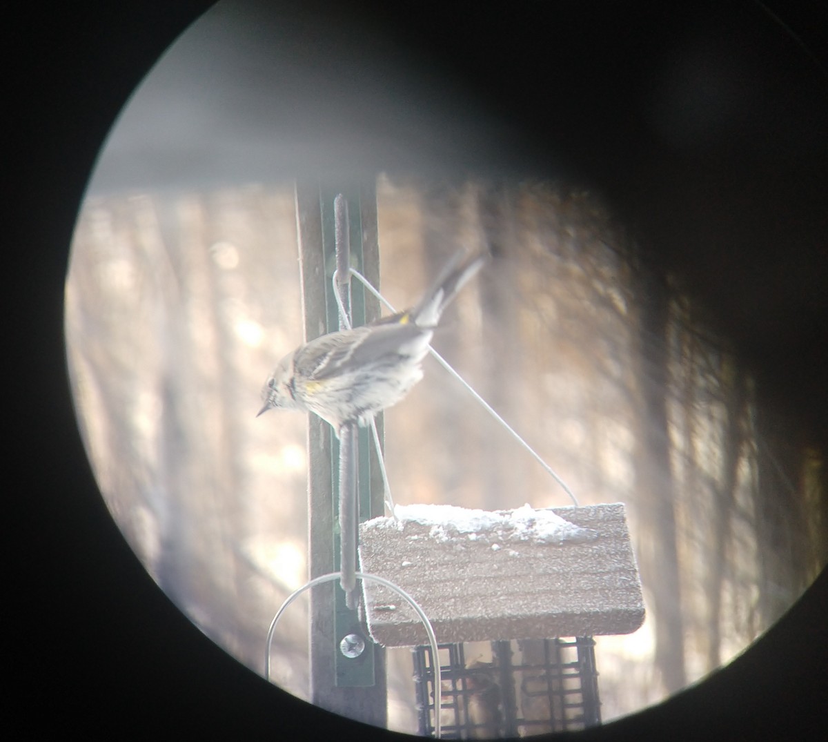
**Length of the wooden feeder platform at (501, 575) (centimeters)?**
15.0 centimeters.

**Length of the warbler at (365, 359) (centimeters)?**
14.9 centimeters.

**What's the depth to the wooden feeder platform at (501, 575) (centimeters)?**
56.6 centimeters.

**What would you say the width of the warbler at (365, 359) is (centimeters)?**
4.8 centimeters.

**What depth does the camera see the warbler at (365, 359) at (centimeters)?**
56.3 centimeters.

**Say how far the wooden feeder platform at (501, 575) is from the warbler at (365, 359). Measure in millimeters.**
139 millimeters.

